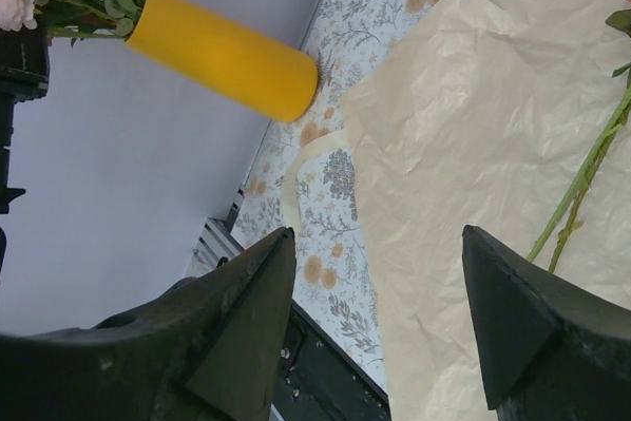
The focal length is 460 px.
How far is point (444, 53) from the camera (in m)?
0.543
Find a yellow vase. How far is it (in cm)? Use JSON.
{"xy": [237, 61], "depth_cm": 65.9}
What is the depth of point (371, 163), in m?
0.604
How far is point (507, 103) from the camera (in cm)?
48.4
